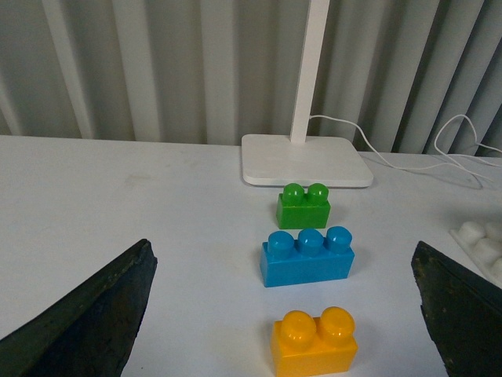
- the block at 312,258 in-plane fingertip correction: right: 54mm, down: 153mm
- the block at 312,258 distance along gripper axis: 167mm
